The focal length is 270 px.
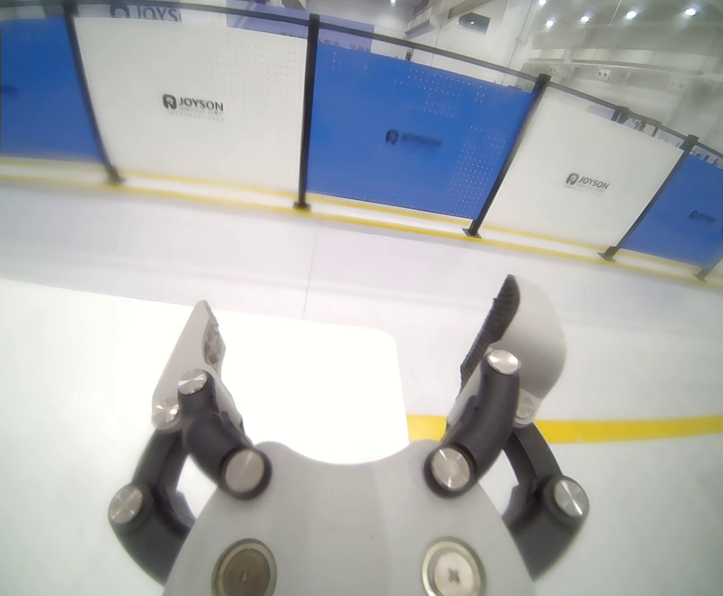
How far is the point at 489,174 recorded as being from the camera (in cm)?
204.0

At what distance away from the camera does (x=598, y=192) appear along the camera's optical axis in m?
2.129

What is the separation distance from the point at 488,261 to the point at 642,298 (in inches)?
50.69

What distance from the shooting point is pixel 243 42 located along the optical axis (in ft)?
4.972

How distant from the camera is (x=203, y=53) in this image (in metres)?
1.543

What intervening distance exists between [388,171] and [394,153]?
130 mm

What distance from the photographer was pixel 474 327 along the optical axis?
1462 millimetres

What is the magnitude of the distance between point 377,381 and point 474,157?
2062 millimetres

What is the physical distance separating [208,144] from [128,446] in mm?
2138

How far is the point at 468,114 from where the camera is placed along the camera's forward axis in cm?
178.7

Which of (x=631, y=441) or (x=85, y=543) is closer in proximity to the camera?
(x=85, y=543)

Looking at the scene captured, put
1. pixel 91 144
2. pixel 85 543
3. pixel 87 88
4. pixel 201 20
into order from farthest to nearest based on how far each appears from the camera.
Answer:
pixel 91 144, pixel 87 88, pixel 201 20, pixel 85 543

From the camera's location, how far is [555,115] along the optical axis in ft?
5.850

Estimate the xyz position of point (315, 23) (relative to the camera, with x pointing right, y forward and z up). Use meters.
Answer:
(-0.245, 1.485, 1.510)

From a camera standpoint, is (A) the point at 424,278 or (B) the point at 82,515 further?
(A) the point at 424,278

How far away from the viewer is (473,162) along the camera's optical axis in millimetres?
1991

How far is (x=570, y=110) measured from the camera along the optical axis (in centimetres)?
175.9

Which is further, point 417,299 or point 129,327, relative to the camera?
point 417,299

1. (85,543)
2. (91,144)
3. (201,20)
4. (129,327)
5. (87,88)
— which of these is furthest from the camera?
(91,144)

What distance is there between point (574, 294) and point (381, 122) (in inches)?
70.43

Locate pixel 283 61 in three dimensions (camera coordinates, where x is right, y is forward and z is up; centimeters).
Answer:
(-45.2, 158.6, 135.9)

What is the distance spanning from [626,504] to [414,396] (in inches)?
35.78

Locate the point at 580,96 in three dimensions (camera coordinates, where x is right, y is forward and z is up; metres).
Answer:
(1.494, 1.702, 1.275)
